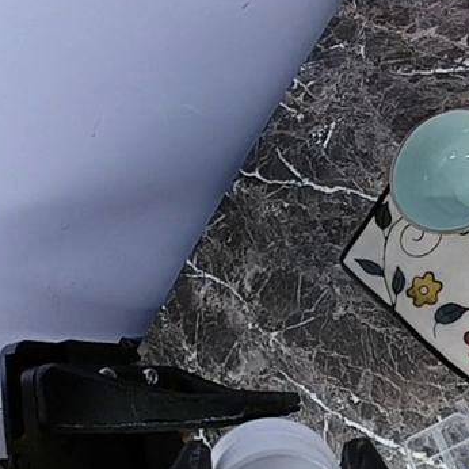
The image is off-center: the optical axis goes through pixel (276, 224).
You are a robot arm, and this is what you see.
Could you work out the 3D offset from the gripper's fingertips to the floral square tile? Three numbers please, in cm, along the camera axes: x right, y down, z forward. 17.1, 0.9, 30.9
